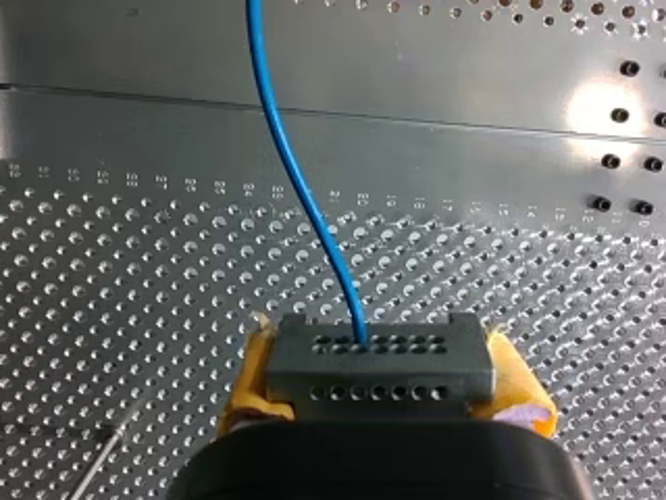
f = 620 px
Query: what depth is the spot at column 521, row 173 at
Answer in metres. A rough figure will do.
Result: That's 0.43 m.
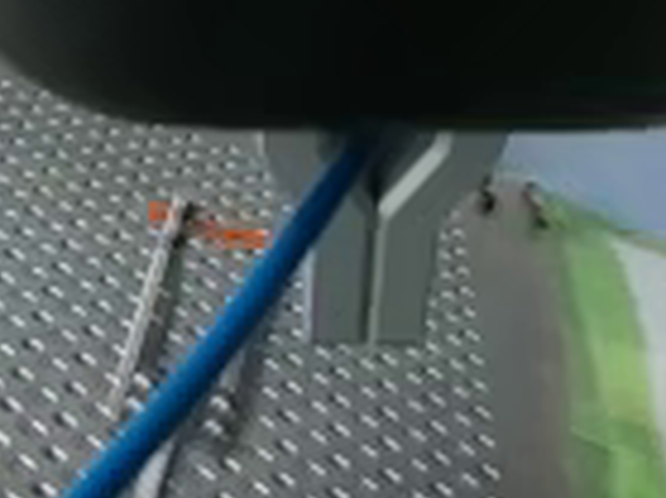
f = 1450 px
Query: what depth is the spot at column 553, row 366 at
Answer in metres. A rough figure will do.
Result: That's 0.65 m.
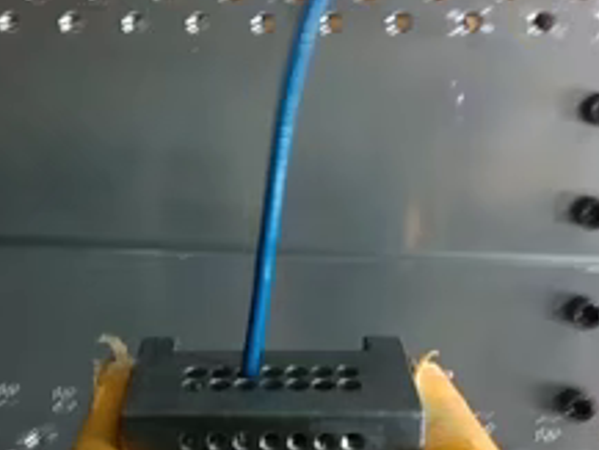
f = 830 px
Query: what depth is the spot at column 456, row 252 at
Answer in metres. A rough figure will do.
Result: That's 0.26 m.
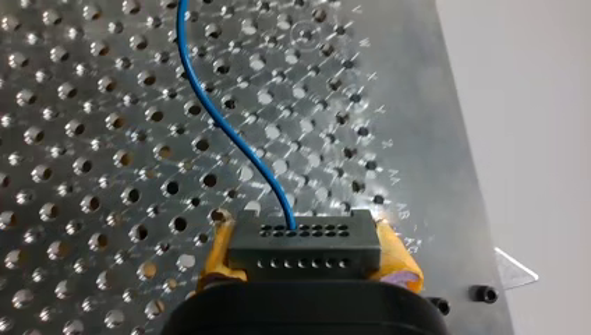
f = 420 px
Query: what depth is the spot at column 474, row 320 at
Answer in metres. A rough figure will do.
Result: That's 0.24 m.
